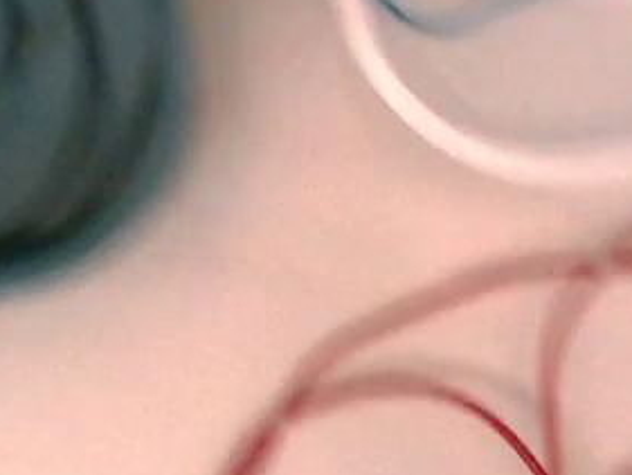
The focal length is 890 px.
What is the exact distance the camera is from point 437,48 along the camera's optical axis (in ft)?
0.854

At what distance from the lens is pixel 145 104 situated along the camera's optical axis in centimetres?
26.4

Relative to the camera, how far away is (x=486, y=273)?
0.263 m

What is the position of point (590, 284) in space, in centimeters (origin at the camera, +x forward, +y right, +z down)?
(26.1, 7.8, 1.4)

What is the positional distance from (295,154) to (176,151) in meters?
0.036

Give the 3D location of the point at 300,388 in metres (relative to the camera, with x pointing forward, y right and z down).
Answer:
(0.266, -0.005, 0.045)

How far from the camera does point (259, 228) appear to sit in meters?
0.266

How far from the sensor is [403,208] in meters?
0.264

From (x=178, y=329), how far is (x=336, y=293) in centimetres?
4.9

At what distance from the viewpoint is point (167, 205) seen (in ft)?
0.877

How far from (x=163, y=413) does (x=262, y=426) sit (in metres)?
0.031

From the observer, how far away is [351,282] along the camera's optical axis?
0.265 meters

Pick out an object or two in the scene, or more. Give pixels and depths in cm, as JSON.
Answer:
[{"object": "white tray", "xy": [354, 14], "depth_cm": 26.2}]

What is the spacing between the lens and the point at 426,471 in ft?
0.869
